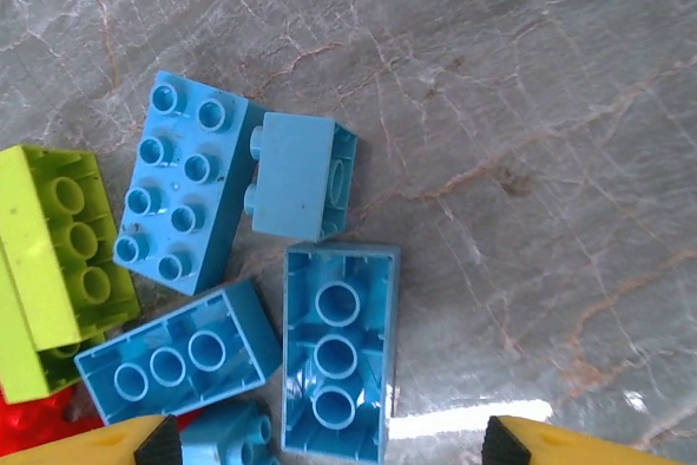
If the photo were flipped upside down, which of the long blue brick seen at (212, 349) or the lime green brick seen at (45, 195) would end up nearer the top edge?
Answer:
the long blue brick
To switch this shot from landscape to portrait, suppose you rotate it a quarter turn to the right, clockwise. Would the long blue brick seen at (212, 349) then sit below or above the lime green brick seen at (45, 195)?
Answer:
below
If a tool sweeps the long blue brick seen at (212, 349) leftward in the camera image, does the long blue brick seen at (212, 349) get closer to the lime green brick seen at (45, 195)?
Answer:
yes
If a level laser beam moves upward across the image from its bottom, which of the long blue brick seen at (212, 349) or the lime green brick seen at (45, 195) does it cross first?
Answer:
the long blue brick
